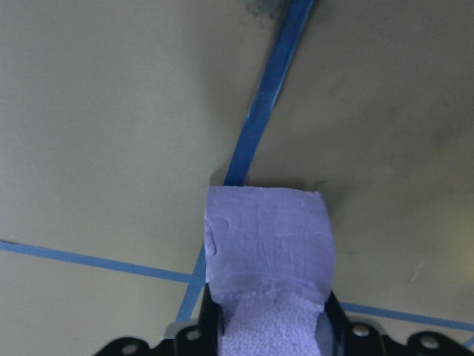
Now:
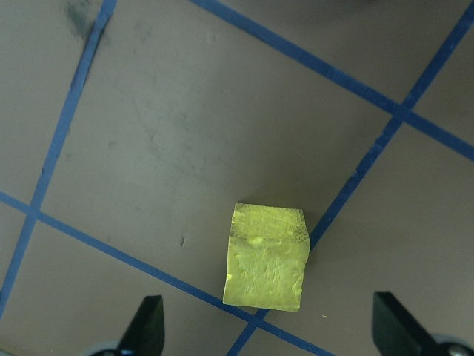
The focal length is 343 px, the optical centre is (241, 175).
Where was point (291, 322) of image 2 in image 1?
out of view
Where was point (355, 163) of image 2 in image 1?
out of view
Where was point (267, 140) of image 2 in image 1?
out of view
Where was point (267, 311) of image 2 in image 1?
out of view
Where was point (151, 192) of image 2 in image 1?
[371, 235]
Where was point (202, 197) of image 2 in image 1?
[453, 228]
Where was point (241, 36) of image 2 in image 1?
out of view
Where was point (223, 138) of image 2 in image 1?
out of view
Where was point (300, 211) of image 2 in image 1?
out of view
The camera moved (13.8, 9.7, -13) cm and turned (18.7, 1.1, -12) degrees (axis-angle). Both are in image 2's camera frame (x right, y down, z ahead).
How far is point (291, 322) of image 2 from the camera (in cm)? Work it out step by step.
In image 1: out of view, so can't triangulate
Estimated depth ~ 34.0 cm
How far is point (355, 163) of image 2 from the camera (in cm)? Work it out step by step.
In image 1: out of view, so can't triangulate
Estimated depth ~ 28.4 cm
